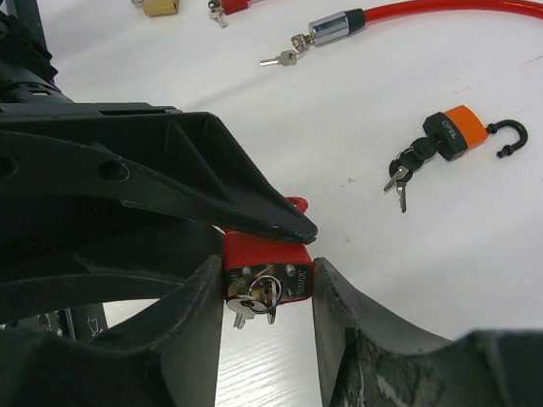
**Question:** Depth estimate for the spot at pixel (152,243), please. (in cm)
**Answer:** 17.4 cm

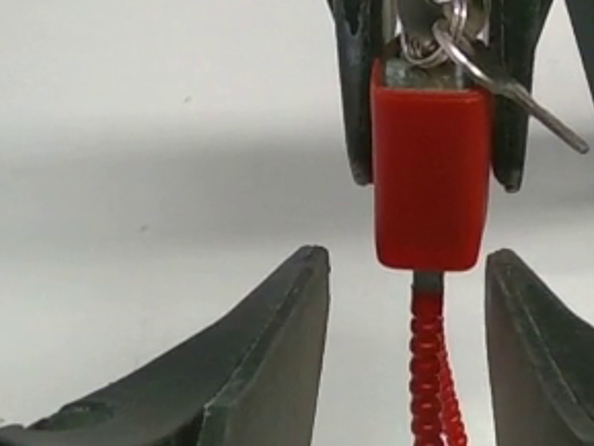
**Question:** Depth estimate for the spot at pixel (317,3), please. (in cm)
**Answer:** 52.7 cm

